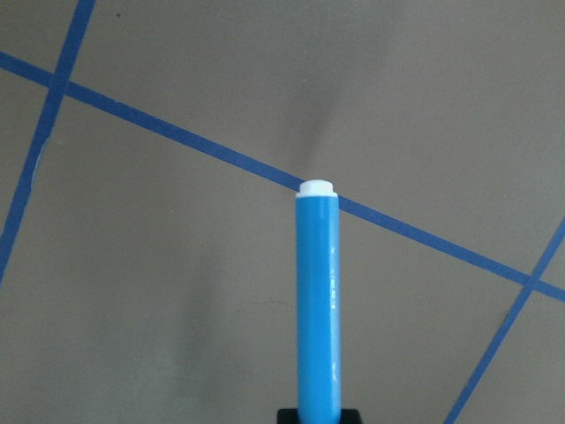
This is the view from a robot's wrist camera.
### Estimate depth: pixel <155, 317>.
approx. 322 mm

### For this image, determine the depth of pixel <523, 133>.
approx. 320 mm

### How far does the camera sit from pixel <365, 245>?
approx. 328 mm

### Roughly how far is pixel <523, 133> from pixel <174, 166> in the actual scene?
approx. 271 mm

